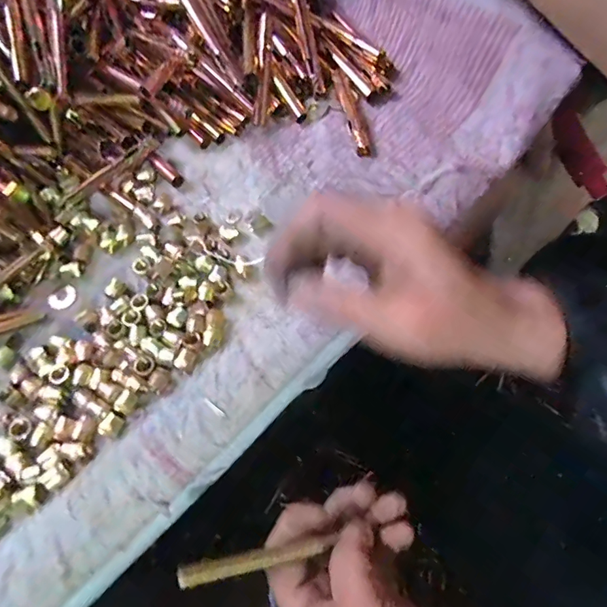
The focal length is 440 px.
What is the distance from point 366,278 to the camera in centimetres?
18.5

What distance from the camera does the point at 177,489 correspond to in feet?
0.819

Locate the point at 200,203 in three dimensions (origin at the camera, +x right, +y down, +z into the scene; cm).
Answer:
(-8.1, -7.9, 34.4)

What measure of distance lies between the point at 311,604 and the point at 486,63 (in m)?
0.378

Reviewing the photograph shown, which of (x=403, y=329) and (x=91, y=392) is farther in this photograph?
(x=91, y=392)

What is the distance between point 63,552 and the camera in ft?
0.764

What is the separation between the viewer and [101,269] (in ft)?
1.042

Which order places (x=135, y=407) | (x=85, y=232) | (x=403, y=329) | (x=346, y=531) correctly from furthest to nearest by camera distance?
1. (x=85, y=232)
2. (x=135, y=407)
3. (x=346, y=531)
4. (x=403, y=329)

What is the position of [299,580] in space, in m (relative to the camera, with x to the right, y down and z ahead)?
(-0.002, 0.146, 0.230)

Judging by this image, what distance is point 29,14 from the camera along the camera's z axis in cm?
31.9

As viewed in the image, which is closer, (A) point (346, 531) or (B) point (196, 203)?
(A) point (346, 531)

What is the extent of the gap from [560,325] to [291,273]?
13.2 centimetres

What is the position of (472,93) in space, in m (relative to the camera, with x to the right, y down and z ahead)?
(0.132, -0.164, 0.340)

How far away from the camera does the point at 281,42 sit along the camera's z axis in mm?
380

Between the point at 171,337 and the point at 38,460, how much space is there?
0.101 metres

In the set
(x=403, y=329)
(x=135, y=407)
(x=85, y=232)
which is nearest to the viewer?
(x=403, y=329)

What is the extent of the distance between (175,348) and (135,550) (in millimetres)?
115

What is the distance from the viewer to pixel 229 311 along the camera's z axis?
11.54 inches

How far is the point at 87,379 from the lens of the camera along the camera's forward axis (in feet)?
0.893

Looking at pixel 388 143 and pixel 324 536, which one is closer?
pixel 324 536

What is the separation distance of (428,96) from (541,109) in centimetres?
8.5

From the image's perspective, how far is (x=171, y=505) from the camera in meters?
0.251

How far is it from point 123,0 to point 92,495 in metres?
0.376
